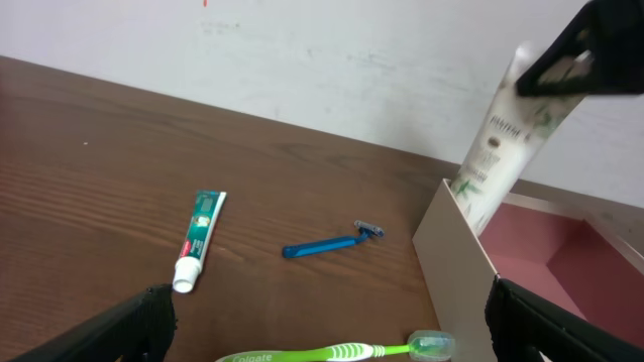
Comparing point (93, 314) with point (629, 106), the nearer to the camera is point (93, 314).
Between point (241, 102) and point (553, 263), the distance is 53.9 centimetres.
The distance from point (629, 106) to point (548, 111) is 48.5 centimetres.
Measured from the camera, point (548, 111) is 26.6 centimetres away.
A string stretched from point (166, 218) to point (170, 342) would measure 27.2 centimetres.
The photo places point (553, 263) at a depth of 41.1 centimetres.
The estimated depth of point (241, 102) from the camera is 59.6 centimetres.
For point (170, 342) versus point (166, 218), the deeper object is point (166, 218).
